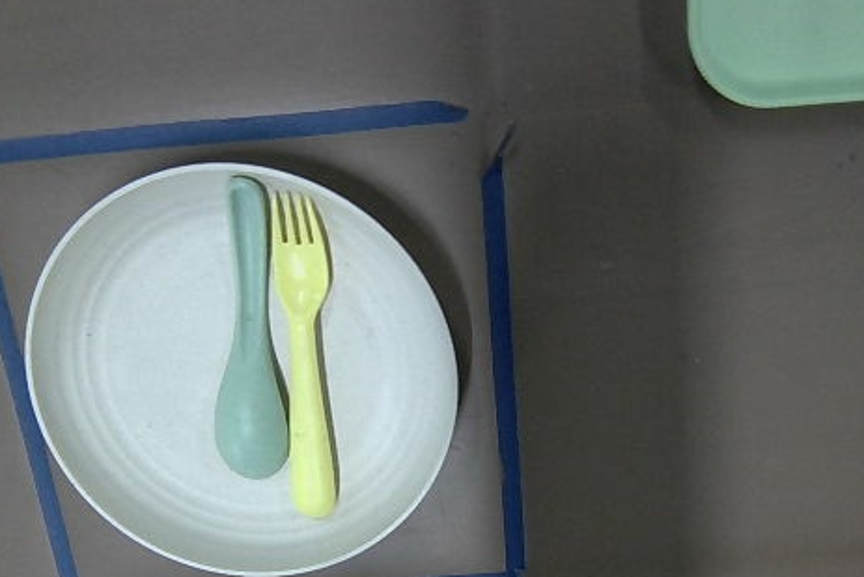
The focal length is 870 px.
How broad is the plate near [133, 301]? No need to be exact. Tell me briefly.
Close to 8 in.
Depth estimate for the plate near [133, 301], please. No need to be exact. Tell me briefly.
About 16 in.
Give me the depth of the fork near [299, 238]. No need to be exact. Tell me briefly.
15 in or so.
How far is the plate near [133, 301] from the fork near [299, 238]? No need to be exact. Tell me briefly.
Close to 4 in.
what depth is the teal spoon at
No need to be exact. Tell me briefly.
Roughly 16 in from the viewpoint.
